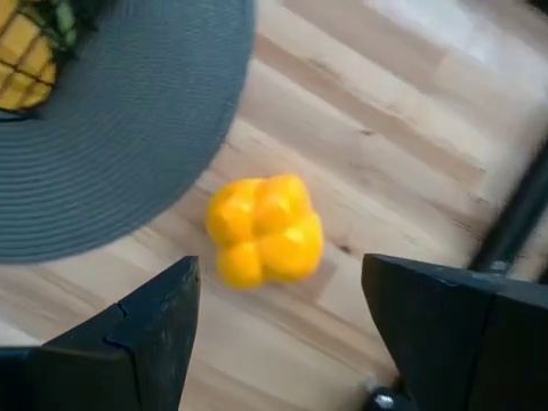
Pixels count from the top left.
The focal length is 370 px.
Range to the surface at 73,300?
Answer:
271 mm.
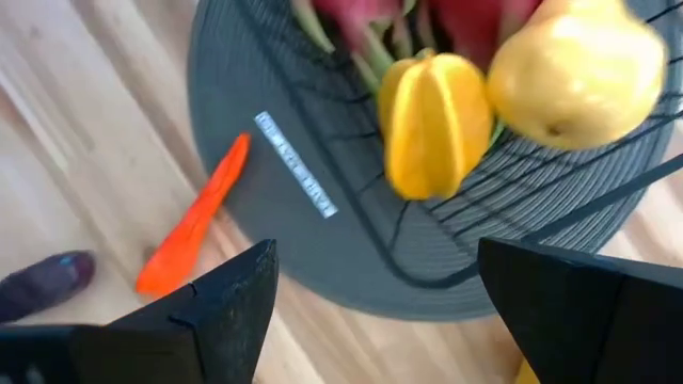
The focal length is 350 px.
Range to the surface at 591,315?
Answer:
63 mm.
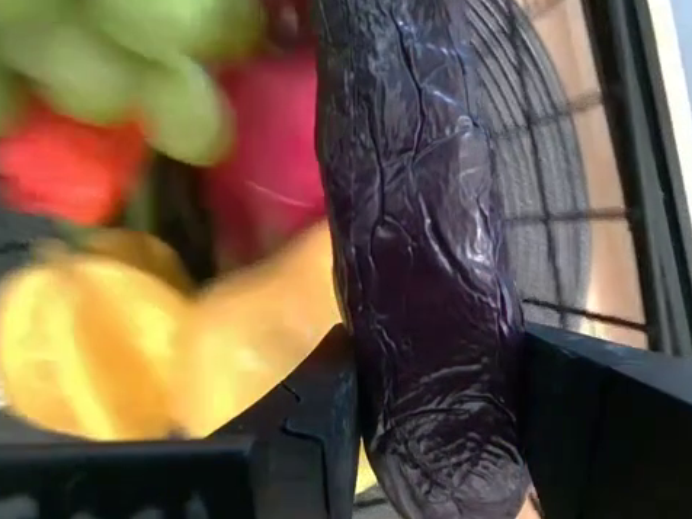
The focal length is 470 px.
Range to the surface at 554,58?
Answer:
224 mm.
